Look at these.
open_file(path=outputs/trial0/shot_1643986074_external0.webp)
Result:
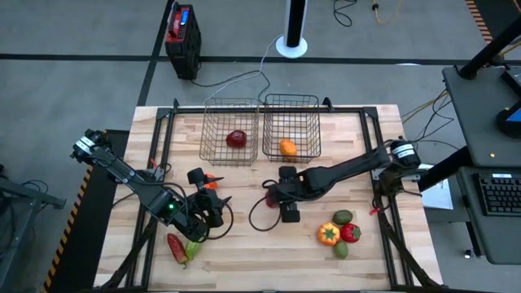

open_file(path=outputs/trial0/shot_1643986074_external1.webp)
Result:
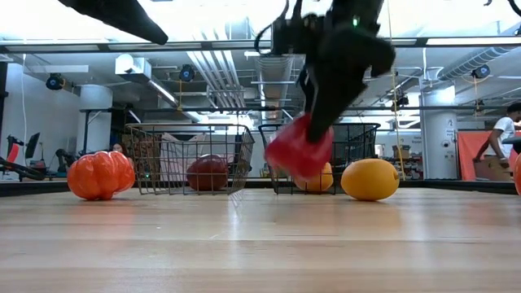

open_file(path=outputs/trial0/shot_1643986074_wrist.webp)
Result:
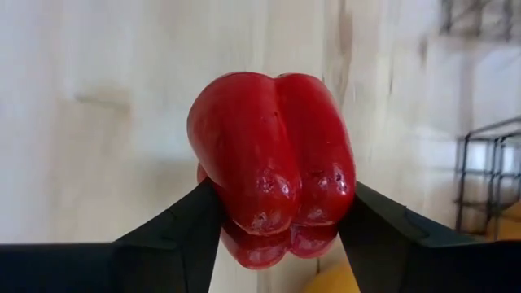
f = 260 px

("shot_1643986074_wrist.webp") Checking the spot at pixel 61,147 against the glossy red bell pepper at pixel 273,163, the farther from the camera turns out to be the spot at pixel 61,147.
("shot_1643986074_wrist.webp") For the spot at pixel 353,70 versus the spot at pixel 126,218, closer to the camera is the spot at pixel 126,218.
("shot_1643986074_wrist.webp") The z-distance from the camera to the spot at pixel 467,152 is 21.4 centimeters.
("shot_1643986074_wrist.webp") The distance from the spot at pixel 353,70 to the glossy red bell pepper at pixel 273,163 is 14.6 centimeters.
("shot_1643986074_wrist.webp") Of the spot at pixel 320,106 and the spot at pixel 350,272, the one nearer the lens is the spot at pixel 320,106.
